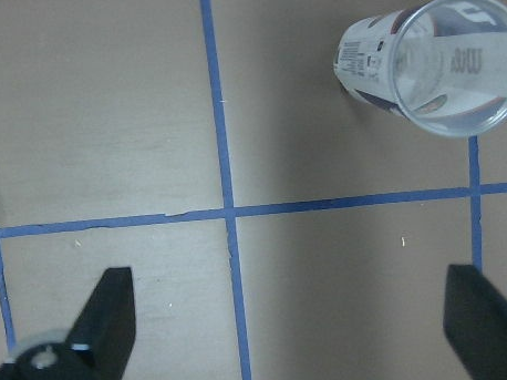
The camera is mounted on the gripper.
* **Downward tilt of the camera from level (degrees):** 76°
